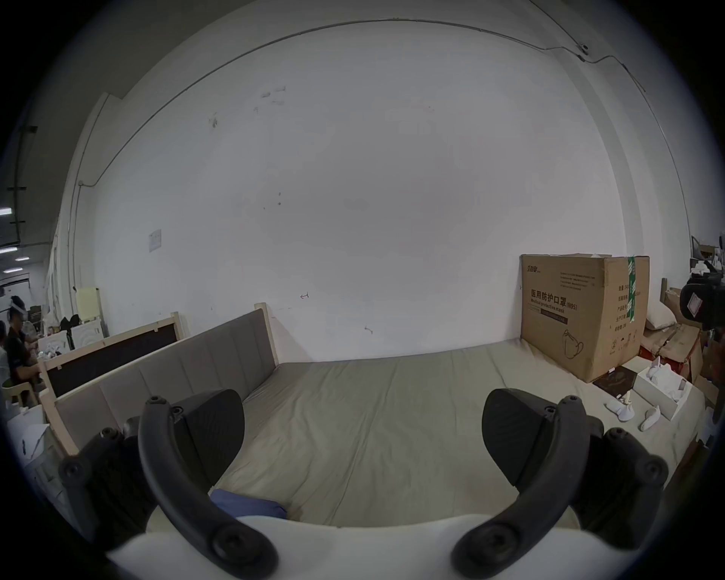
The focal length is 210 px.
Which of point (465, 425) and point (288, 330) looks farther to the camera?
point (288, 330)

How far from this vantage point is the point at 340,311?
1.17 m

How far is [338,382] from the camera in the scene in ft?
3.10

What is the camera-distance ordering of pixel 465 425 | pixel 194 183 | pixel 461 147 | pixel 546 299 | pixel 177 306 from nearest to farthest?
pixel 465 425
pixel 546 299
pixel 461 147
pixel 194 183
pixel 177 306

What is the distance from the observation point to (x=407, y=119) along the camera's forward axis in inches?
38.62

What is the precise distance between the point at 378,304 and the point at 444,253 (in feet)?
1.46

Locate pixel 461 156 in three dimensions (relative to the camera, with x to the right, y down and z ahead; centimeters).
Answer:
(56.4, -76.4, 98.4)

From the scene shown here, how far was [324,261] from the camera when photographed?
3.735 feet

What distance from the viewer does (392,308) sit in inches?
44.84

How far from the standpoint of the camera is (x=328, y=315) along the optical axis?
1.18m

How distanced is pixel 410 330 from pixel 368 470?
31.14 inches

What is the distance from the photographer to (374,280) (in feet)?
3.70

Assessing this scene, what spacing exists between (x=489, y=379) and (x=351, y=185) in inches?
45.56

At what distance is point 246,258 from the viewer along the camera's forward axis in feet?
3.86

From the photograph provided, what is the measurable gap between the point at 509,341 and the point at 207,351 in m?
1.52

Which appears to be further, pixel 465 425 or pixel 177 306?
pixel 177 306

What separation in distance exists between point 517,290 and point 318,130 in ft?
4.99

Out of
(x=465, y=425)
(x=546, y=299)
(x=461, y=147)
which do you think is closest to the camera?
(x=465, y=425)

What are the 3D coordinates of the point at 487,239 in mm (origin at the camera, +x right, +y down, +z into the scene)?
(691, -286, 1041)

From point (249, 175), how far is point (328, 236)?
26.95 inches

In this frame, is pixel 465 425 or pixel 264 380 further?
pixel 264 380

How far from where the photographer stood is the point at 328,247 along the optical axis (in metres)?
1.13

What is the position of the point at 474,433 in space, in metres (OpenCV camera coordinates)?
(0.336, 0.428, 0.498)
